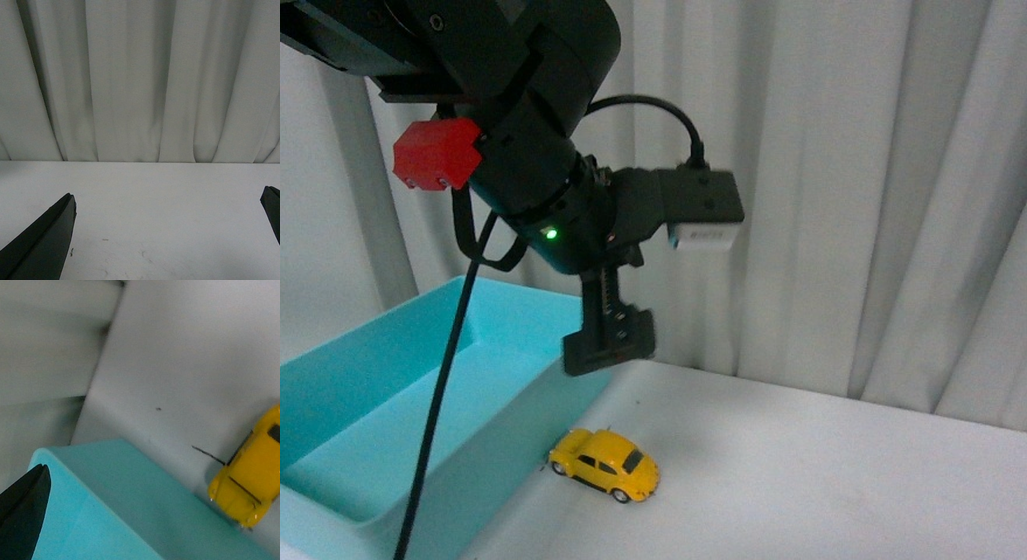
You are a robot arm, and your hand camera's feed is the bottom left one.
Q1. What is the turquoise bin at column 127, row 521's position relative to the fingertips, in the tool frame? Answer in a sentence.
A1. To bring the fingertips to the turquoise bin at column 127, row 521, the gripper must move 1.9 cm left, 10.5 cm down and 6.3 cm forward.

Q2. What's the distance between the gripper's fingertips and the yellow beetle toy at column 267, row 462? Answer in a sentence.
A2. Measured from the fingertips, the yellow beetle toy at column 267, row 462 is 14.1 cm away.

